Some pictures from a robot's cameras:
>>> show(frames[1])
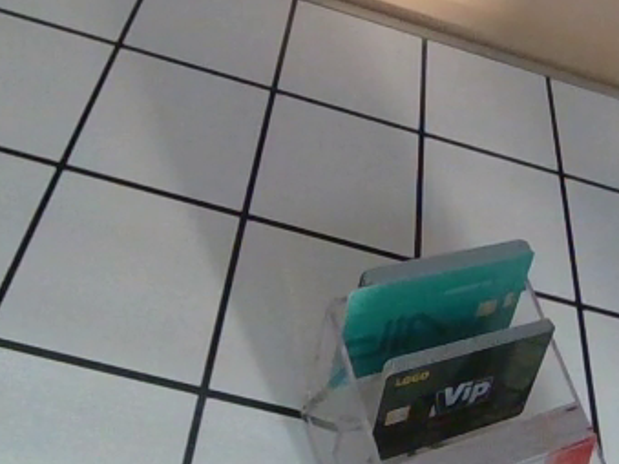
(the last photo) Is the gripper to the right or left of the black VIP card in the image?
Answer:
left
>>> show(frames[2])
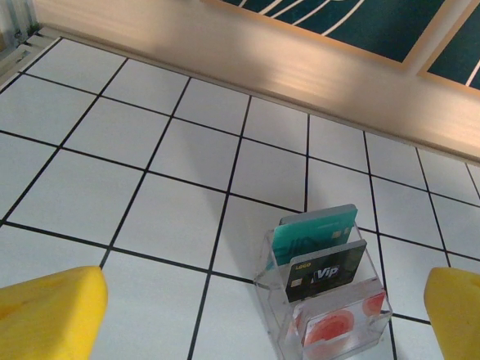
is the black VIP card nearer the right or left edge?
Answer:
right
